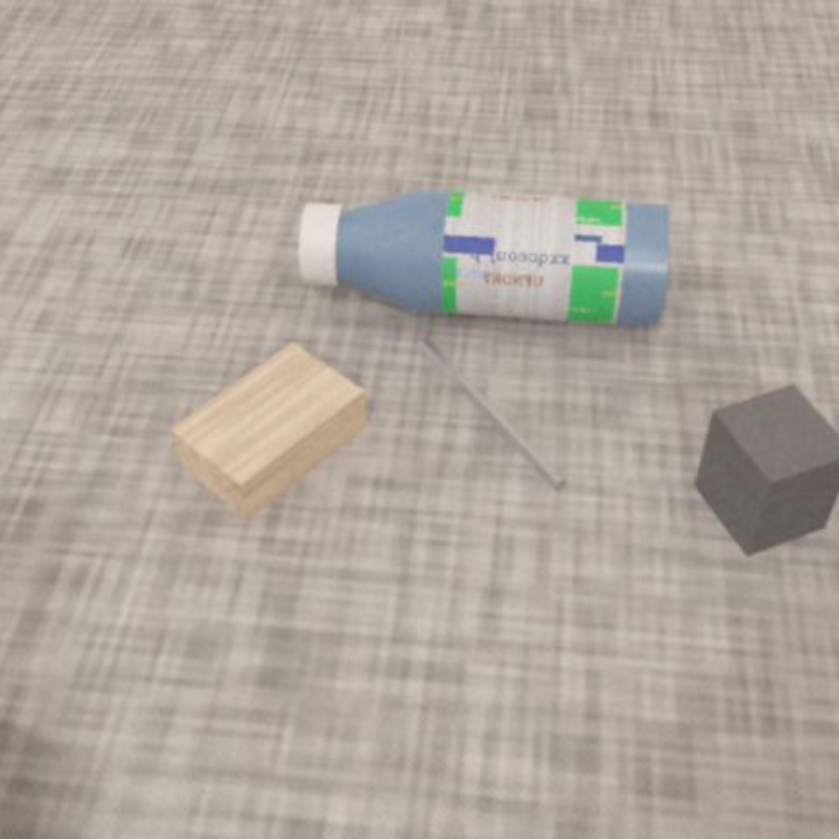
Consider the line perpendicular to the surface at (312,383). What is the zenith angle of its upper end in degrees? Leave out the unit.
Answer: 0
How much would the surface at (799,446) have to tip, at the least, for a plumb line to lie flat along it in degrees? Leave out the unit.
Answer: 90
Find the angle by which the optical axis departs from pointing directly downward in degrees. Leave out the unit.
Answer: 43
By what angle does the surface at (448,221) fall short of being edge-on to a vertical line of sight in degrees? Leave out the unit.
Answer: 69
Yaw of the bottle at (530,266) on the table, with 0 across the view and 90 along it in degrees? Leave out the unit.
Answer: 7
